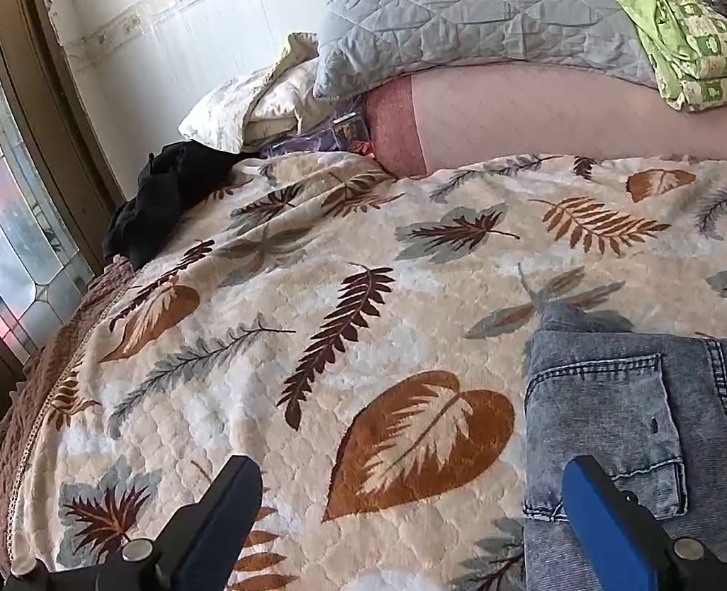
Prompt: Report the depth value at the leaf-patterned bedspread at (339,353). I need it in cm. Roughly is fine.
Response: 41cm

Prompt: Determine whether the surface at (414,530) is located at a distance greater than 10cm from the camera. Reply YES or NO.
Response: YES

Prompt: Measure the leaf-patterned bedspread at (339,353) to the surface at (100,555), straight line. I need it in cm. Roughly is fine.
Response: 30cm

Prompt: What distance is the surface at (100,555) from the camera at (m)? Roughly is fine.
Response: 0.29m

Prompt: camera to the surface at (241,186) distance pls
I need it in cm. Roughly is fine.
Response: 83cm

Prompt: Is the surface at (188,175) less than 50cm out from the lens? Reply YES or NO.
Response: NO

